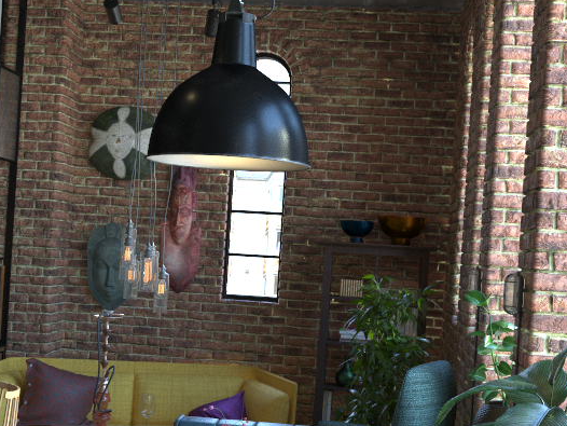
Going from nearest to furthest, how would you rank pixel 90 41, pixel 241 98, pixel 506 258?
pixel 241 98 → pixel 506 258 → pixel 90 41

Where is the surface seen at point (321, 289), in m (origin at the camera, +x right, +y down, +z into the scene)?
(0.27, 0.54, 6.64)

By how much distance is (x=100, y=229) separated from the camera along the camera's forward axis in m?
6.71

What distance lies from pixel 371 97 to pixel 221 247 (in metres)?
1.48

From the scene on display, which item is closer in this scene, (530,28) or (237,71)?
(237,71)

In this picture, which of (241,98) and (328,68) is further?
(328,68)

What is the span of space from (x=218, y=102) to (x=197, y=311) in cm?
406

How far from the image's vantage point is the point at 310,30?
6.73m

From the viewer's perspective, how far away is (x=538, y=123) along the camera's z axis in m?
3.12

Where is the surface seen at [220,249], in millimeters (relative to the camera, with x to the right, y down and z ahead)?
(-448, 261, 6722)

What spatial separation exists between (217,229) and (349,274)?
3.25ft

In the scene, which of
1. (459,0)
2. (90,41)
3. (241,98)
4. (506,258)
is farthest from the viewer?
(90,41)

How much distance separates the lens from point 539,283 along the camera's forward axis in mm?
3036

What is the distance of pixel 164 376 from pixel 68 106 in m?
2.00

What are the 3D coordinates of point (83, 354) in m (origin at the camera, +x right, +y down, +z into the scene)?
(-1.44, 1.02, 6.78)

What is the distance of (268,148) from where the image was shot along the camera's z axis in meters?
2.81

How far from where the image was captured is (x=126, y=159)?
263 inches

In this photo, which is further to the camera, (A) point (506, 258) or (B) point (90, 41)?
(B) point (90, 41)

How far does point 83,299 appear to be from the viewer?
268 inches

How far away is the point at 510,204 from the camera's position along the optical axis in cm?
425

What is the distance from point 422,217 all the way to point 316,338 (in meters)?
1.11

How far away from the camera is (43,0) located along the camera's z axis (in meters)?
6.54

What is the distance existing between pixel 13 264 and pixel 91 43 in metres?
1.69
